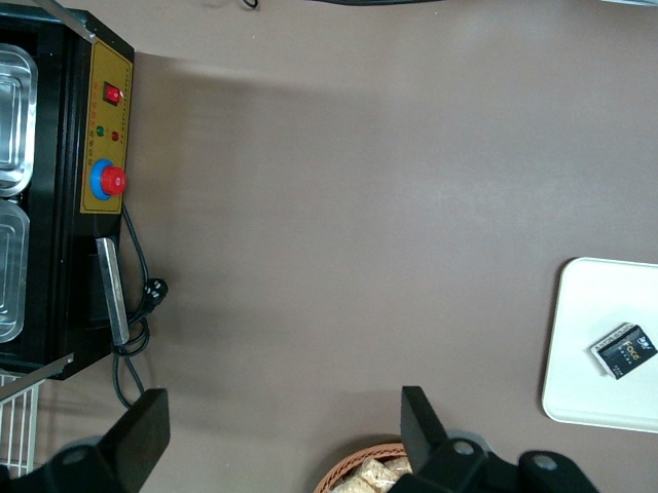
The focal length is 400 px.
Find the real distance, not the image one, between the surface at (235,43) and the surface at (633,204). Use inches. Roughly 24.9 in.
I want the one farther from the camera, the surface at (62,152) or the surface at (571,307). The surface at (571,307).
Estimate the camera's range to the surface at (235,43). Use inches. Roughly 23.0 in.
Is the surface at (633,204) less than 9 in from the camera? No.
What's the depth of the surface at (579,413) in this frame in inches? Roughly 23.8 in.
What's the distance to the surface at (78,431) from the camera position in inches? Roughly 25.5 in.
